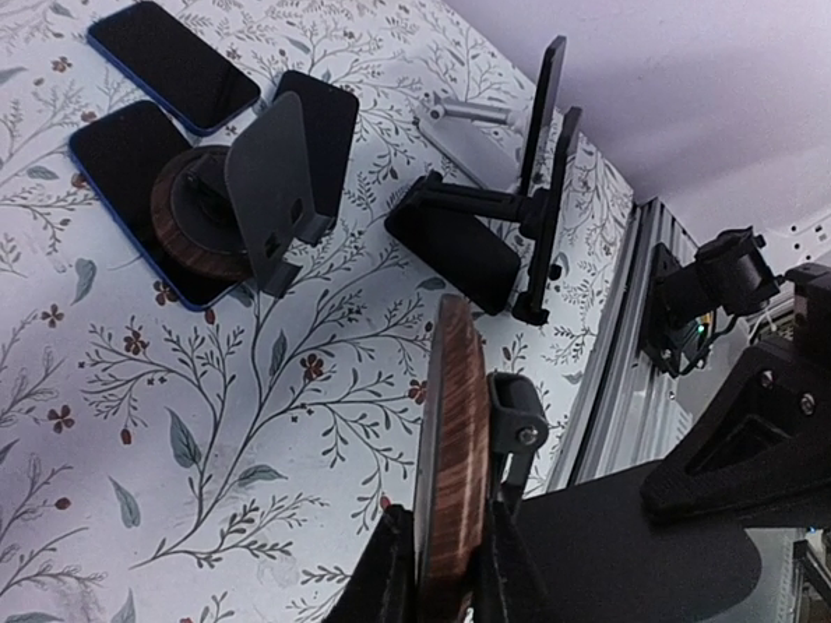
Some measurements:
Query: The distance from the gripper fingertips to the black phone at x=178, y=70 is what (centimeters)? Leave out the unit.
Result: 34.3
